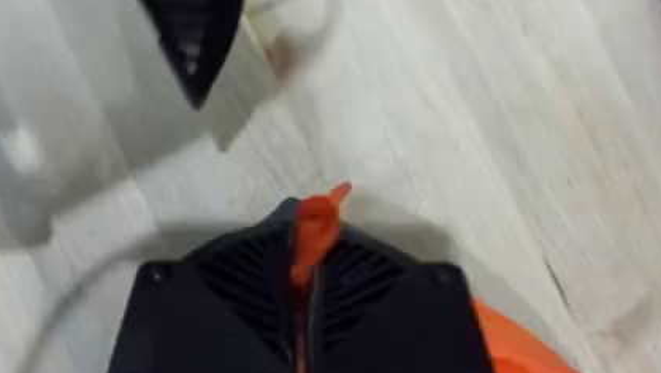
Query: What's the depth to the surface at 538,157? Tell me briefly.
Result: Close to 34 centimetres.
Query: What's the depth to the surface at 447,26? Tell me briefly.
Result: Close to 34 centimetres.
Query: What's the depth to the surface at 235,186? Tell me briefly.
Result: Close to 31 centimetres.
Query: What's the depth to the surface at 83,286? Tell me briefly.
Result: Close to 29 centimetres.
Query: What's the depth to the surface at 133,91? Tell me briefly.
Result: Close to 30 centimetres.
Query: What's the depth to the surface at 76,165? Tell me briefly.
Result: Close to 30 centimetres.
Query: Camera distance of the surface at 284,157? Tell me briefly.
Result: Estimated at 31 centimetres.
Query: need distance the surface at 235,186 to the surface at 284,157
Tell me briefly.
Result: I get 3 centimetres.
